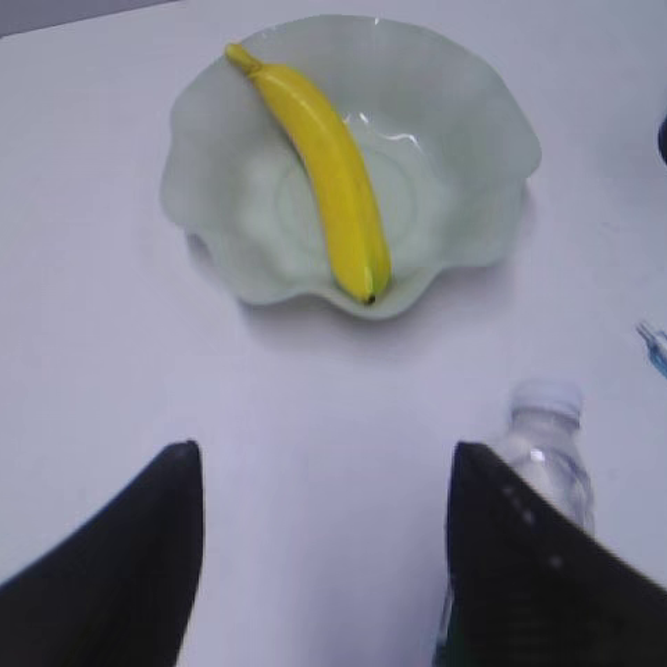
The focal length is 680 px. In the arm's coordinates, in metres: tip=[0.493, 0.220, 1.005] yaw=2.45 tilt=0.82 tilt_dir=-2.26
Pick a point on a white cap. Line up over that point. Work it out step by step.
White cap: at (556, 396)
Where the gripper would land: (315, 592)
Gap right in the picture: about 0.129 m
Gap up in the picture: about 0.099 m
Picture right, in the arm's axes = (cos(yaw), sin(yaw)) = (cos(2.45), sin(2.45)) = (-0.770, 0.638)
Picture up, in the arm's axes = (-sin(yaw), cos(yaw)) = (-0.638, -0.770)
Move = gap right * picture right + gap up * picture up = 0.129 * (-0.770, 0.638) + 0.099 * (-0.638, -0.770) = (-0.162, 0.006) m
Target = tip + move = (0.493, 0.220) + (-0.162, 0.006) = (0.331, 0.226) m
Distance to move = sqrt((-0.162)^2 + 0.006^2) = 0.162 m
Already lined up (within 0.02 m)? 0.162 >= 0.02, so no
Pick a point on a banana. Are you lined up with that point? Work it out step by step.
Banana: at (323, 139)
Where the gripper would land: (315, 592)
Gap right in the picture: about 0.002 m
Gap up in the picture: about 0.245 m
Picture right, in the arm's axes = (cos(yaw), sin(yaw)) = (cos(2.45), sin(2.45)) = (-0.770, 0.638)
Picture up, in the arm's axes = (-sin(yaw), cos(yaw)) = (-0.638, -0.770)
Move = gap right * picture right + gap up * picture up = 0.002 * (-0.770, 0.638) + 0.245 * (-0.638, -0.770) = (-0.158, -0.187) m
Target = tip + move = (0.493, 0.220) + (-0.158, -0.187) = (0.335, 0.033) m
Distance to move = sqrt((-0.158)^2 + (-0.187)^2) = 0.245 m
Lined up (within 0.02 m)? 0.245 >= 0.02, so no
